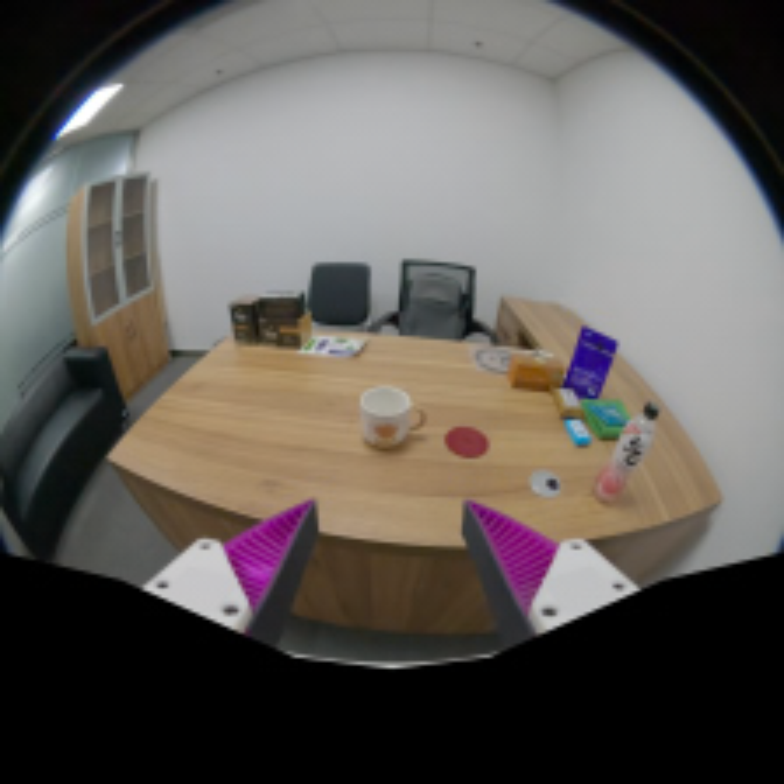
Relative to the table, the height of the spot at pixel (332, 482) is zero centimetres.
